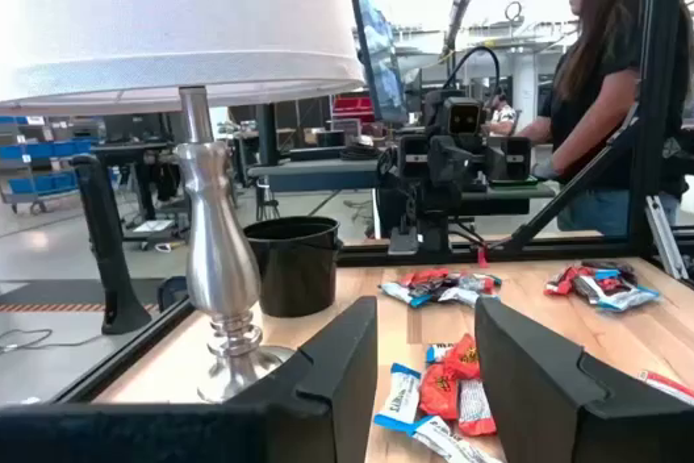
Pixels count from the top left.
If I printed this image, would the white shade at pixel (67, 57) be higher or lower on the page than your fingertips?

higher

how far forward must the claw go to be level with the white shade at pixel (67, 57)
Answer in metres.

0.119

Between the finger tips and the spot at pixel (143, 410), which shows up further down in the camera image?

the spot at pixel (143, 410)

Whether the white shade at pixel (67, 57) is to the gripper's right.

no

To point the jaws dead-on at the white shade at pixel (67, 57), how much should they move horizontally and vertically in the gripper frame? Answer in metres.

0.162 left, 0.069 up

